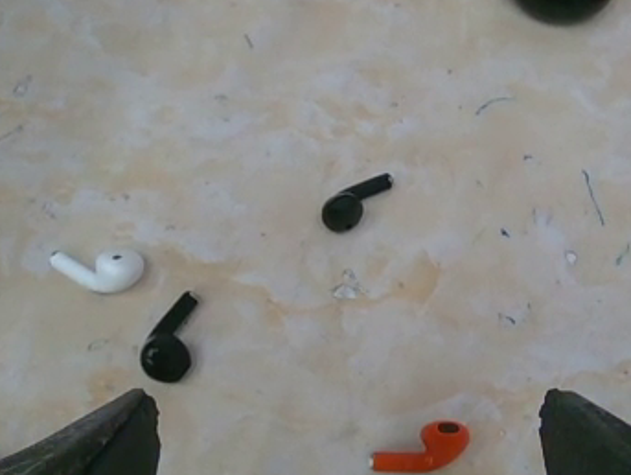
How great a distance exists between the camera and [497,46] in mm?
305

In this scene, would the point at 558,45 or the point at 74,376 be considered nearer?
the point at 74,376

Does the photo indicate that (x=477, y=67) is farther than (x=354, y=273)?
Yes

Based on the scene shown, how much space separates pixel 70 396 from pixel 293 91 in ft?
0.47

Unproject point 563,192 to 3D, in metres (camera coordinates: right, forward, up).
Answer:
(0.095, 0.271, 0.017)

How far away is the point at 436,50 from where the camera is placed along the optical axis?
30.4 cm

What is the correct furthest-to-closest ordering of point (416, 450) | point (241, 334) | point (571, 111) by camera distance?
point (571, 111) → point (241, 334) → point (416, 450)

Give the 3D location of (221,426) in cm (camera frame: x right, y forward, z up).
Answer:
(-3.0, 23.3, -6.1)

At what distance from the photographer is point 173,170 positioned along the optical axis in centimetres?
28.0

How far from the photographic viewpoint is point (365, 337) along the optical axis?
9.69 inches

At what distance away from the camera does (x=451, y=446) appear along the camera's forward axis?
0.22 m

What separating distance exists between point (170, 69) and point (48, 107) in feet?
0.16

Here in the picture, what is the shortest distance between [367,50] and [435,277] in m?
0.10

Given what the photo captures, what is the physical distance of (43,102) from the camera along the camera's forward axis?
0.972 ft

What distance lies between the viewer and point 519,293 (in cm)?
25.2

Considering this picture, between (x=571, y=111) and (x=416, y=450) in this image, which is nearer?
(x=416, y=450)

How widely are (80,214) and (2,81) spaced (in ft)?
0.23

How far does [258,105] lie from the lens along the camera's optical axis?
293 mm

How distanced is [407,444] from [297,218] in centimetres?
9.2

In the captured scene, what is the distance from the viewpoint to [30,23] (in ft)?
1.03

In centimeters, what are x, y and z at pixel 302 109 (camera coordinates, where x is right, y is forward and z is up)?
(-0.4, 29.2, 5.0)

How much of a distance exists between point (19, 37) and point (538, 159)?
8.49 inches

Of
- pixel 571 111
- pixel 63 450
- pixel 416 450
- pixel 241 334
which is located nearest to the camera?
pixel 63 450
